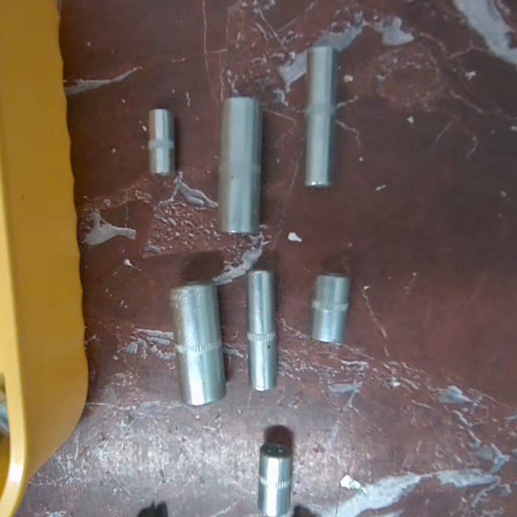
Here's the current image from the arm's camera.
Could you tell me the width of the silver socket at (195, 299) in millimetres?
around 20 mm
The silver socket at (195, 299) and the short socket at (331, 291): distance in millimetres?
around 54 mm
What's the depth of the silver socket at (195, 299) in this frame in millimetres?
around 174 mm
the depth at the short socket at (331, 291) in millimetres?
around 168 mm
